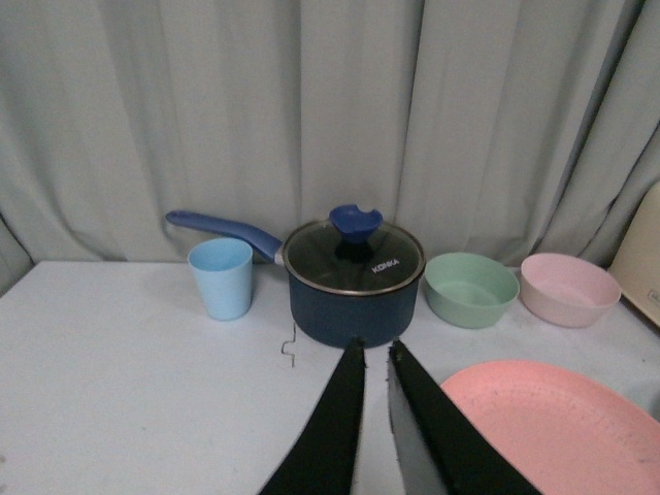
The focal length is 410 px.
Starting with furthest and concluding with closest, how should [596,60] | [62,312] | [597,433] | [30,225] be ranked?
[30,225] > [62,312] > [596,60] > [597,433]

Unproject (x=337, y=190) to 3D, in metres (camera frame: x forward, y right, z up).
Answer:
(0.529, 0.010, 0.081)

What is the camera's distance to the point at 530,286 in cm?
52.6

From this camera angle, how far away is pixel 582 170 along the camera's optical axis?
0.528 metres

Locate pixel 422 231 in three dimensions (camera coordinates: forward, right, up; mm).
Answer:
(569, 127, 31)

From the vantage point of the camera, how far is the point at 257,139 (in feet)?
1.612

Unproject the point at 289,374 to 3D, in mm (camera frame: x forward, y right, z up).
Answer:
(448, -44, -132)

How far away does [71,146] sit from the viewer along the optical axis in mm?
498

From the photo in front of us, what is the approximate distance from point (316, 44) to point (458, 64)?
0.152 metres

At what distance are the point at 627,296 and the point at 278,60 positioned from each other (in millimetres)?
544

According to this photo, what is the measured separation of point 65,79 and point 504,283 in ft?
1.882

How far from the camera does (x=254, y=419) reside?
39.9cm

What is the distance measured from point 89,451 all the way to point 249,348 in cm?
18.0

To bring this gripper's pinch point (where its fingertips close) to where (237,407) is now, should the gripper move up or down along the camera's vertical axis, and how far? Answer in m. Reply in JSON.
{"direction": "down", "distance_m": 0.133}

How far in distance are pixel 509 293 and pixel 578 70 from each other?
0.267 m

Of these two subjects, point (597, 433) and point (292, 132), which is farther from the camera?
point (292, 132)

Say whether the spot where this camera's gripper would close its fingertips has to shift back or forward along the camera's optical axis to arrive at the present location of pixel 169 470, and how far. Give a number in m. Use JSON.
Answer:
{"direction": "forward", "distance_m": 0.253}

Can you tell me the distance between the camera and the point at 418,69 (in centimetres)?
44.0

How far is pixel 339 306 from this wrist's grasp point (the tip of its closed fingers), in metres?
0.339

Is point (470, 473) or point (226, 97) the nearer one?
point (470, 473)

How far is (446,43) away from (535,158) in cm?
19.7

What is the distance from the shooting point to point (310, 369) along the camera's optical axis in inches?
17.92

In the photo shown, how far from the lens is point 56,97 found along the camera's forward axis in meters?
0.464

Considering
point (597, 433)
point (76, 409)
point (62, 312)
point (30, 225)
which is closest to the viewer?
point (597, 433)

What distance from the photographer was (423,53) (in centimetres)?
42.9

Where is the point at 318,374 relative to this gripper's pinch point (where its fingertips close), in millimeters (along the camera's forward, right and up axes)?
(348, -22, -111)

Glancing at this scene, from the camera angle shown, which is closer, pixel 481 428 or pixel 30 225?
pixel 481 428
